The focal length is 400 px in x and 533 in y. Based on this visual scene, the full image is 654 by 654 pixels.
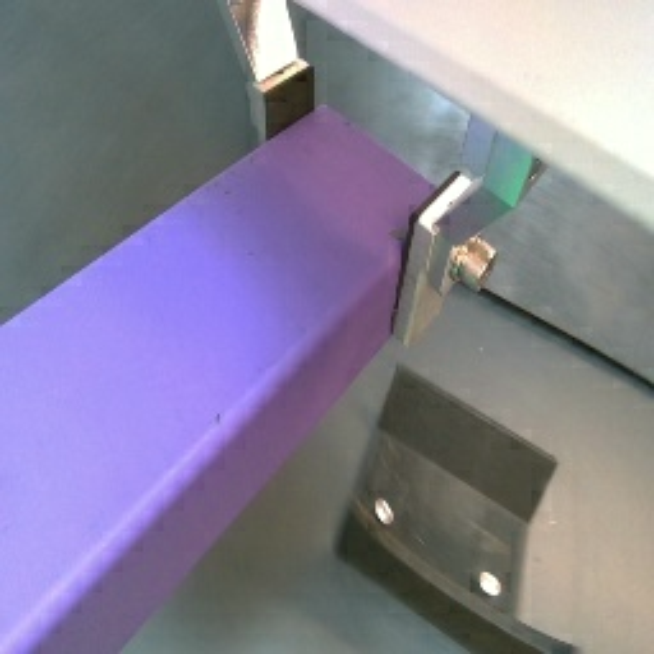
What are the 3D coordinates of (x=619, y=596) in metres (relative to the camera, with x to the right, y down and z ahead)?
(0.206, 0.137, 0.272)

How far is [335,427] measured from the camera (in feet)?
1.024

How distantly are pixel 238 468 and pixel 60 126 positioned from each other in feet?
0.957

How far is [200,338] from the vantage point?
0.366 ft

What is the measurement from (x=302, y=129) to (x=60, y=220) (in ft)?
0.751

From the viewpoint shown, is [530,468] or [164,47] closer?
[530,468]

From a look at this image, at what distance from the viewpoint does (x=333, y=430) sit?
12.25 inches

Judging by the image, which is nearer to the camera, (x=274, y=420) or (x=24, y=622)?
(x=24, y=622)

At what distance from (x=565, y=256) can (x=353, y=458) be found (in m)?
0.236

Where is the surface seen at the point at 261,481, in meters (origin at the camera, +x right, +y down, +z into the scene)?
(-0.018, 0.035, 0.123)

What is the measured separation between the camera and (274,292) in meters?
0.120

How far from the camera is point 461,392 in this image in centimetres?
33.5

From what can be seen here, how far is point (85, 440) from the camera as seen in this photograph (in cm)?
9.7

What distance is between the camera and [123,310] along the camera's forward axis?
11.6 centimetres

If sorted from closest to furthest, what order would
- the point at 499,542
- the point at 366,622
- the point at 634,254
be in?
the point at 366,622 < the point at 499,542 < the point at 634,254

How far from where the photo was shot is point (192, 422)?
0.099 meters

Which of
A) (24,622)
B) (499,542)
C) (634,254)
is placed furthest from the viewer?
(634,254)

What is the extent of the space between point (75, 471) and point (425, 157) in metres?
0.361

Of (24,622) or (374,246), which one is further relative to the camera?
(374,246)

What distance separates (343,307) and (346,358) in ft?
0.059

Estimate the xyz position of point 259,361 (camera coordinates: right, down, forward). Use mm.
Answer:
(-16, 6, 108)

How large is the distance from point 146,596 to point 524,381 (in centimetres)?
32.9

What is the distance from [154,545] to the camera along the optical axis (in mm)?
95
